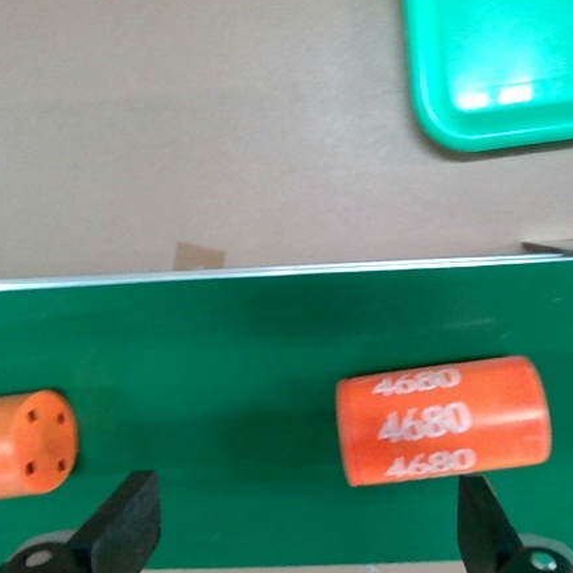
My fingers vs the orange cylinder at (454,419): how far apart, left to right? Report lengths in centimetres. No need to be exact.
5 cm to the right
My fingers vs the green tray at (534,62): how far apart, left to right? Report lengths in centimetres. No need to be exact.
11 cm to the right
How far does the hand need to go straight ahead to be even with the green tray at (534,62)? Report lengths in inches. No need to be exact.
5 in
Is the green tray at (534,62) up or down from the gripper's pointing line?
up
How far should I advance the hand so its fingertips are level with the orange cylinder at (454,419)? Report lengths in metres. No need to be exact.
0.04 m
